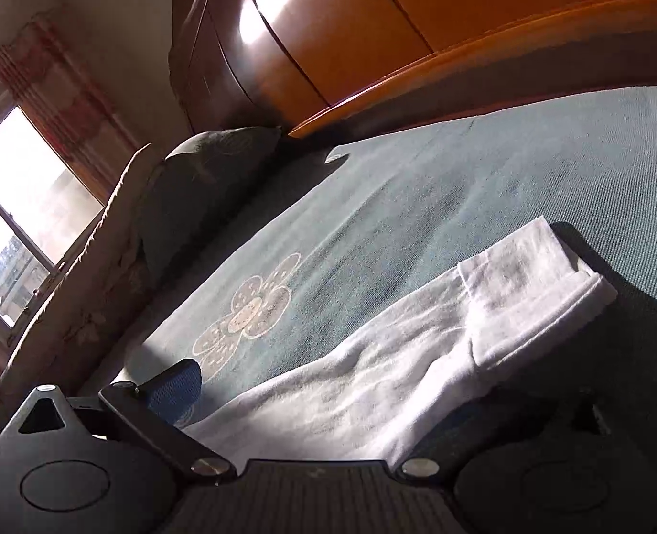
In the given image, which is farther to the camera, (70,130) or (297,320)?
(70,130)

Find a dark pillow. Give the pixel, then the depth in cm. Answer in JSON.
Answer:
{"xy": [200, 188], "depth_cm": 72.9}

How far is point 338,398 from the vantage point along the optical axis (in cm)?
16.7

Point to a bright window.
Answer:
[9,221]

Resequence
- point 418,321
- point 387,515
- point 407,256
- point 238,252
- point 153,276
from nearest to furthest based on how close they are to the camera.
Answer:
point 387,515, point 418,321, point 407,256, point 238,252, point 153,276

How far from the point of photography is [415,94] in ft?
1.213

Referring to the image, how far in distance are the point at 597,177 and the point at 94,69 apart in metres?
2.779

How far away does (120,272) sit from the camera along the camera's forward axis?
32.26 inches

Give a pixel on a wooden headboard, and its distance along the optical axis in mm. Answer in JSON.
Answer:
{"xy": [377, 35], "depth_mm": 358}

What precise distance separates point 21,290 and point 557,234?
9.809 feet

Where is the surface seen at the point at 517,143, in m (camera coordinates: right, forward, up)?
(0.134, 0.217, 0.088)

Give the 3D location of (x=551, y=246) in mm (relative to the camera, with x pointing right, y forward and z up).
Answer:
(86, 118, 9)

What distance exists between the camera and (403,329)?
6.59 inches

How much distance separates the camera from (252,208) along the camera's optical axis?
68.0cm

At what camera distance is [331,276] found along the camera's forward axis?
264 mm

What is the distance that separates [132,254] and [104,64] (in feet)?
6.175

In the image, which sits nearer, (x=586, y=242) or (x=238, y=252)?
(x=586, y=242)

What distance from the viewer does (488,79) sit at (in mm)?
280

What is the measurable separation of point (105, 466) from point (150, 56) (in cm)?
194.6

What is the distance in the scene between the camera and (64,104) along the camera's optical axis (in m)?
1.721
